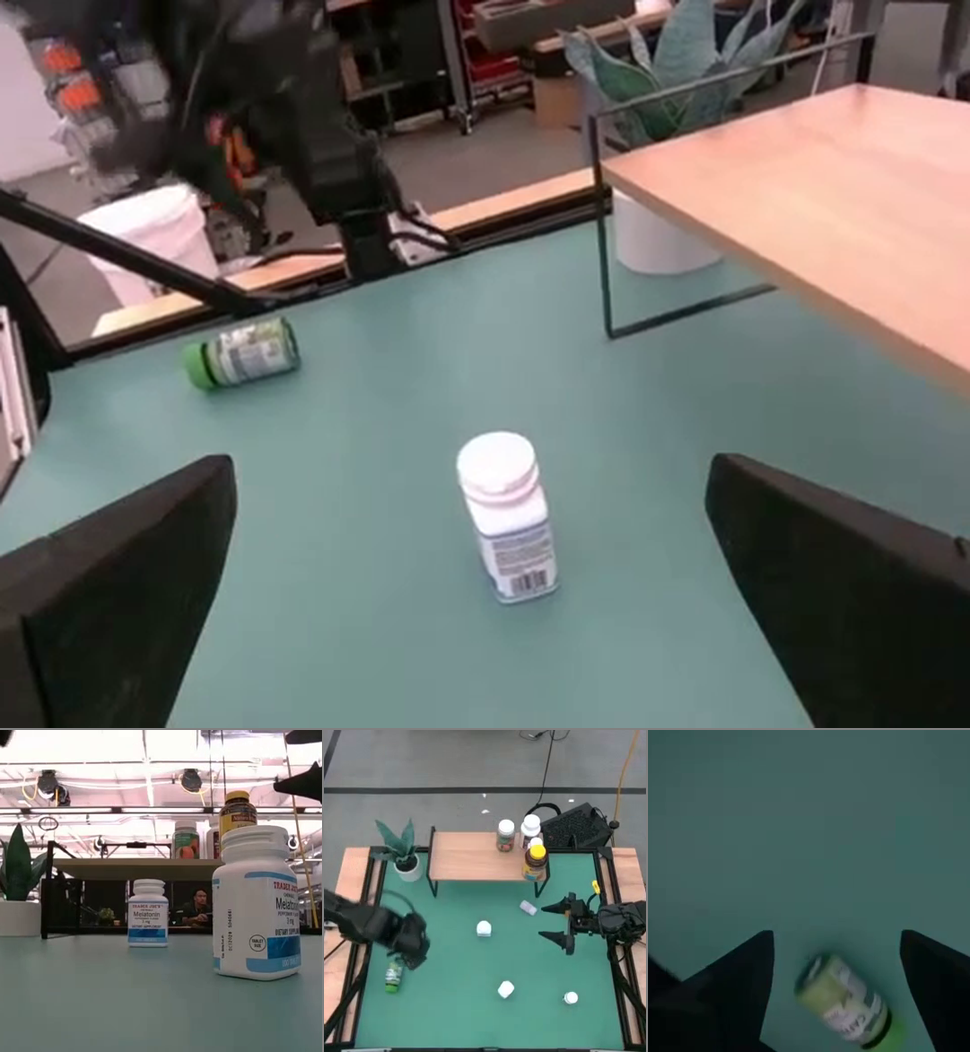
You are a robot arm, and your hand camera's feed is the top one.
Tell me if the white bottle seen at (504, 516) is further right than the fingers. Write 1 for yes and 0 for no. 1
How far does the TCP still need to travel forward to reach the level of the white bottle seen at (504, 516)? 17 centimetres
